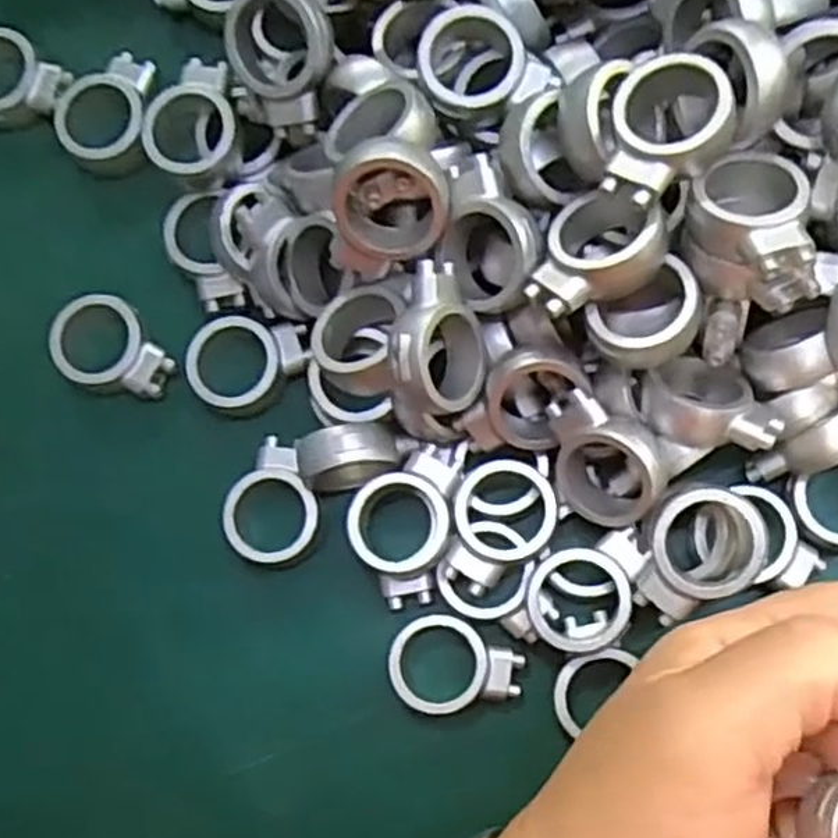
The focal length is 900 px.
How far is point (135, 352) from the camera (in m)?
0.25
